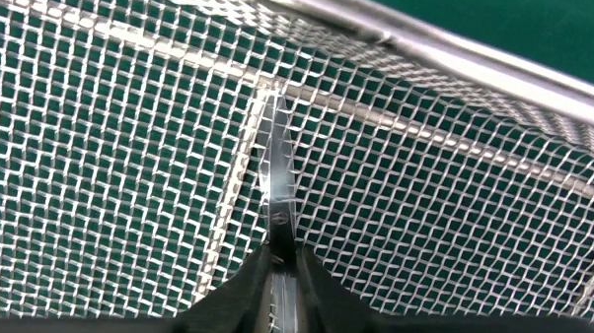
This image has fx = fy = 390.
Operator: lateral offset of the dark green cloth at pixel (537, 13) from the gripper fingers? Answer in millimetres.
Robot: Right by 84 mm
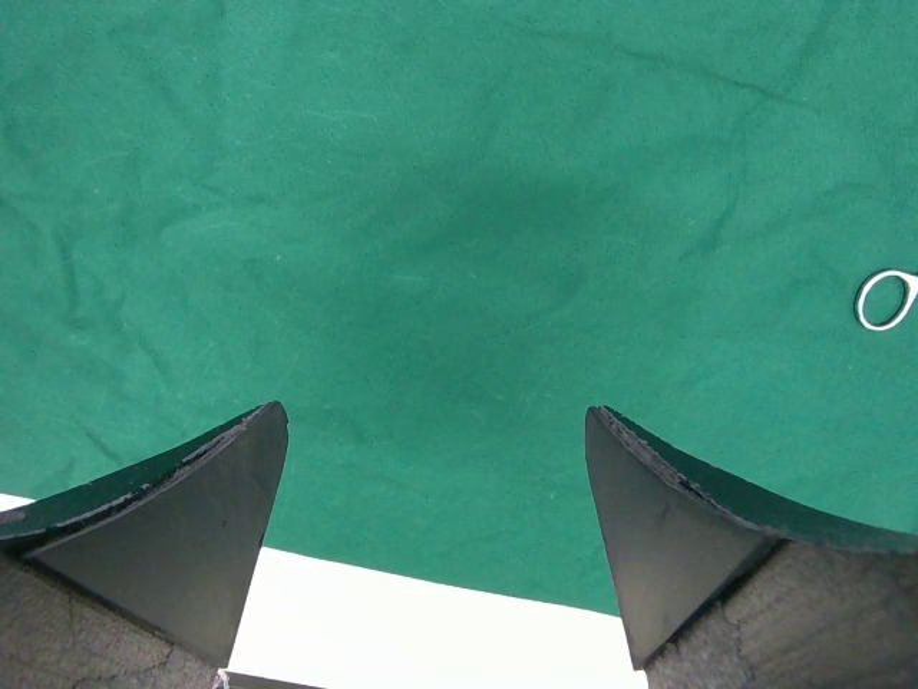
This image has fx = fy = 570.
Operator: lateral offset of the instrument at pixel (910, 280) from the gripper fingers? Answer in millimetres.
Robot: Right by 229 mm
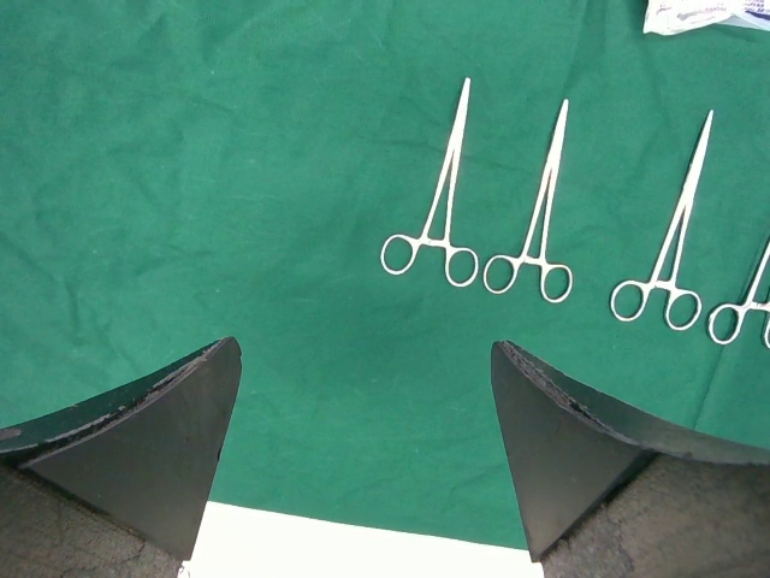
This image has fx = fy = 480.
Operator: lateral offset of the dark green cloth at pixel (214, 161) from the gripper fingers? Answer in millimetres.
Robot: Left by 111 mm
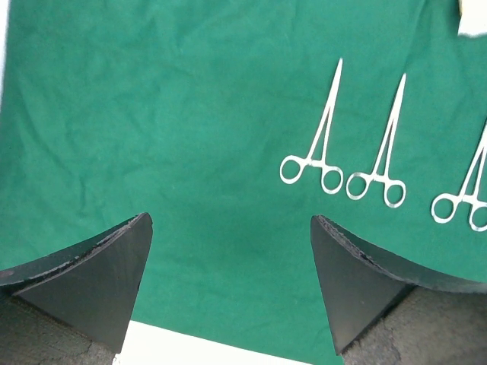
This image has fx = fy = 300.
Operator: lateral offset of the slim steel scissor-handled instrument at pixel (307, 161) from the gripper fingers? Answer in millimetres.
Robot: Right by 74 mm
